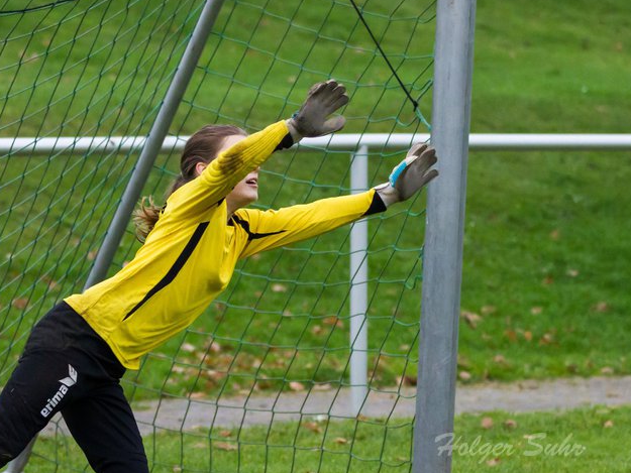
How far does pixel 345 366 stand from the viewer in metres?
17.8

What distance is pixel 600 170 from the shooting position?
85.7 feet

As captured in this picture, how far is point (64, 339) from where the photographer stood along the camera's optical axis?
28.6 ft

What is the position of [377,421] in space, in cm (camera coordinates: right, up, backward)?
(28, -85, -1279)

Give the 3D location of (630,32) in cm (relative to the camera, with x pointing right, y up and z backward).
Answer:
(425, 275, -3786)

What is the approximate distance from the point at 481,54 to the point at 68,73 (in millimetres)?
16783

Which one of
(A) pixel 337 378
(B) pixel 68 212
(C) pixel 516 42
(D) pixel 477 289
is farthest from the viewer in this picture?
(C) pixel 516 42

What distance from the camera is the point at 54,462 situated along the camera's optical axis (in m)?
13.1

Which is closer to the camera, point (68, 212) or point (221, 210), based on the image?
point (221, 210)

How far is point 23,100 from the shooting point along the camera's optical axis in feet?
87.0

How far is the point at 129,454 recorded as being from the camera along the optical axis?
8.84m

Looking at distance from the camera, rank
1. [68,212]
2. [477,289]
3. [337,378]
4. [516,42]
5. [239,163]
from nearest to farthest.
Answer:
[239,163] → [68,212] → [337,378] → [477,289] → [516,42]

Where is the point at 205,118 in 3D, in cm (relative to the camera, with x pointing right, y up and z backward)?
(-102, 110, -2587)

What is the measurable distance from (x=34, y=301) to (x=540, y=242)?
987cm

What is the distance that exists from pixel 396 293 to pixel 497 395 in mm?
3573

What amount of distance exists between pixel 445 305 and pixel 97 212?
332 centimetres

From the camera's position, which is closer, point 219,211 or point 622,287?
point 219,211

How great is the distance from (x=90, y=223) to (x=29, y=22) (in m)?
18.3

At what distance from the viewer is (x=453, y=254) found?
32.1 feet

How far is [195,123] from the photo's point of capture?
84.9 feet

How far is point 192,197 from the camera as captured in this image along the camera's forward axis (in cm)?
851

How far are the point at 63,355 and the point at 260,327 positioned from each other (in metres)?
10.5

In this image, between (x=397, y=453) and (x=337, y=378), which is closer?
(x=397, y=453)
